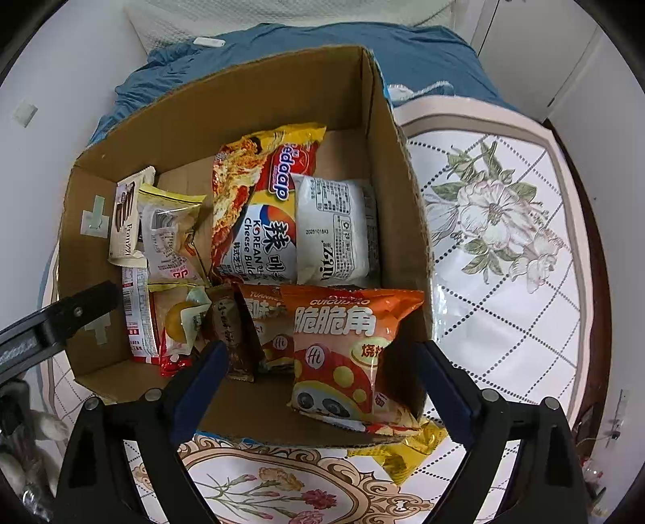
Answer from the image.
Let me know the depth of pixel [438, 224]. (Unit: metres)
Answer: 0.209 m
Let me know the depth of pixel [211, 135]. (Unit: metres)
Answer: 0.215 m
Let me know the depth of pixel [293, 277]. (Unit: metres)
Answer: 0.204 m
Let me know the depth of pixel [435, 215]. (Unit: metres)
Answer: 0.209 m
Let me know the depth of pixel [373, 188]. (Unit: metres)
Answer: 0.214 m
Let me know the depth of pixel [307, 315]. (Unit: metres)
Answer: 0.138 m
